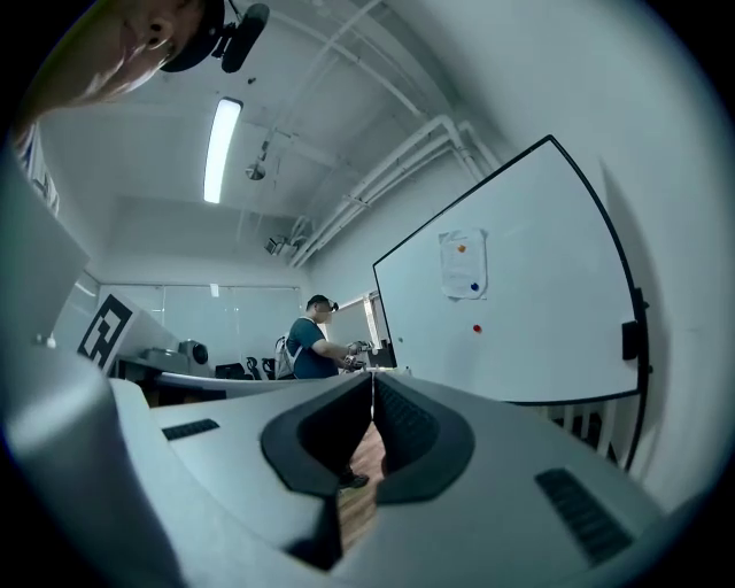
Would you say the surface at (x=217, y=242) lies more than 520 cm from where the camera is?
=> no
how far behind the surface at (x=447, y=346), depth-wise, is the surface at (x=268, y=215)? In centimeters, please. Just the number.
=> 219
Distance of the surface at (x=500, y=193) from the lens? In centimeters, please. Just the number.
=> 52
